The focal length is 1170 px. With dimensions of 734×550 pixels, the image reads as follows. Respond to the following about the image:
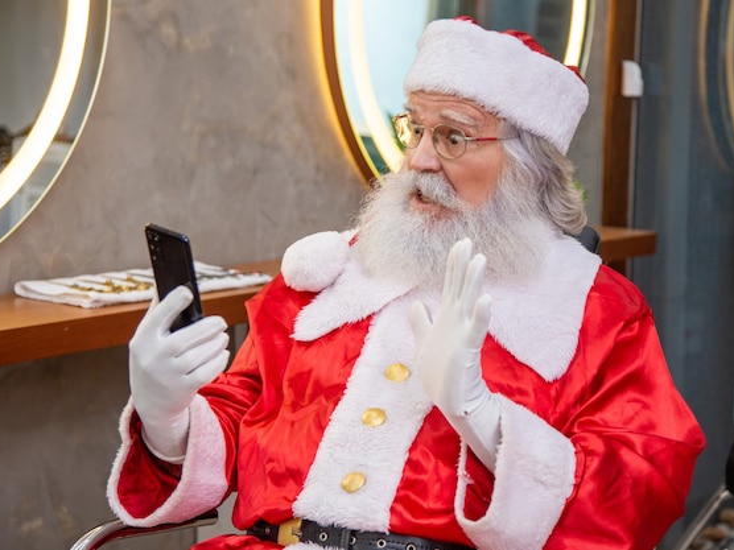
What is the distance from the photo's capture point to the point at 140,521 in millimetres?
1749

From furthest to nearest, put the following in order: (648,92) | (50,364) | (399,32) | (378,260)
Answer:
(648,92)
(399,32)
(50,364)
(378,260)

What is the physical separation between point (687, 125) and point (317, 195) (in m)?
1.32

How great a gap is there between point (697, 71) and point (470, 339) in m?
2.30

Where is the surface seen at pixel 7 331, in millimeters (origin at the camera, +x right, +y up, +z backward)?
(-587, -93, -1904)

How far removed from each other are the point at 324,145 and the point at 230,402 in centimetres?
107

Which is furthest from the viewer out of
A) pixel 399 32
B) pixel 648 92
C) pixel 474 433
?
pixel 648 92

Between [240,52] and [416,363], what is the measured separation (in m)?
1.28

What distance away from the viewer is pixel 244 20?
8.58 ft

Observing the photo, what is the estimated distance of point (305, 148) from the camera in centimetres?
278

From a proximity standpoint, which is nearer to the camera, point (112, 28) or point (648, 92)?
point (112, 28)

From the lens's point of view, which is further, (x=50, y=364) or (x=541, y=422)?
(x=50, y=364)

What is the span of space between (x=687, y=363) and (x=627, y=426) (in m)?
2.01

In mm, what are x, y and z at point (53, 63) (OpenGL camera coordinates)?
(-592, 399, -2201)

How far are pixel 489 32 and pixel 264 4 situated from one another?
0.91 meters

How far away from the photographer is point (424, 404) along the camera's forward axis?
174 centimetres

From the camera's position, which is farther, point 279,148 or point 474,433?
point 279,148

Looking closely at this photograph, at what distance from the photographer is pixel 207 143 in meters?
2.57

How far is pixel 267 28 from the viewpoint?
2.67 metres

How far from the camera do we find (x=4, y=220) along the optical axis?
2.16m

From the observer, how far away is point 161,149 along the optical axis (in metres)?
2.49

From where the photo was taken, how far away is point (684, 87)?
353 centimetres

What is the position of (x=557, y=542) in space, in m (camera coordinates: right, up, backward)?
(0.27, -0.37, -1.62)
